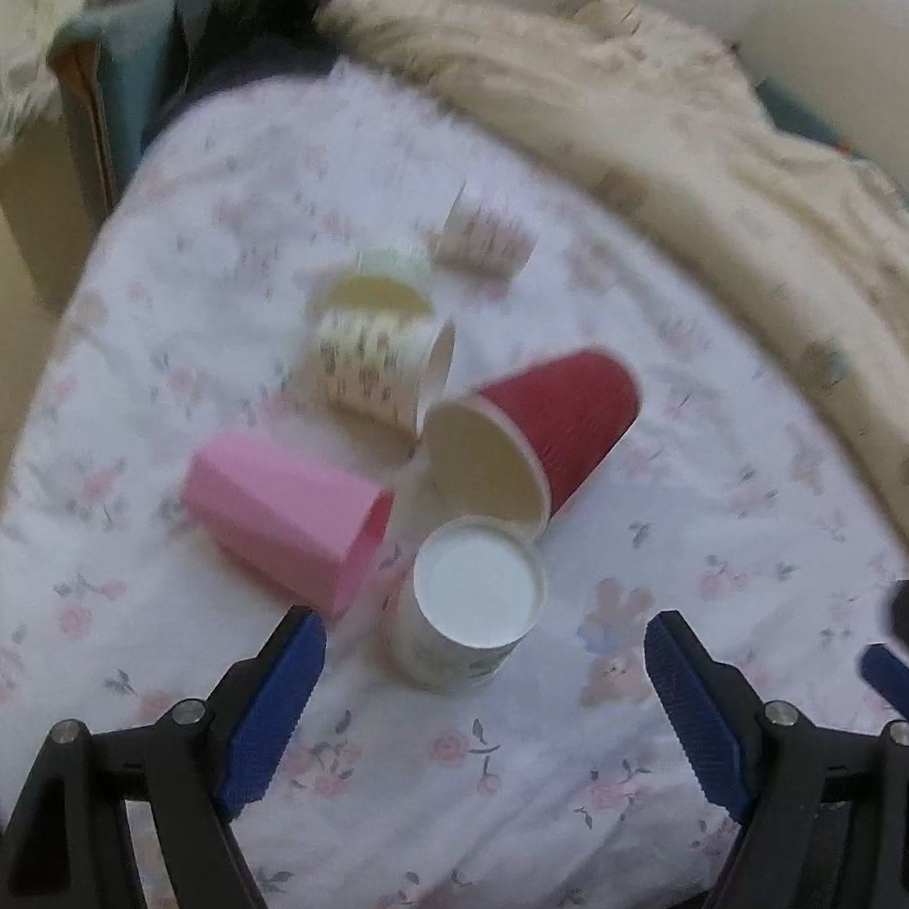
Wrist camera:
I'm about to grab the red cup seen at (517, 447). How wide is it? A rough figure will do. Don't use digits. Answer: Seven centimetres
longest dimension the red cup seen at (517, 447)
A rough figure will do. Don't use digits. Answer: Thirteen centimetres
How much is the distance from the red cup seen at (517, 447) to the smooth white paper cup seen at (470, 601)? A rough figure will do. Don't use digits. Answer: Seven centimetres
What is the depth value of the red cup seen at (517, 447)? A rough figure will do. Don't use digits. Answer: Twenty-one centimetres
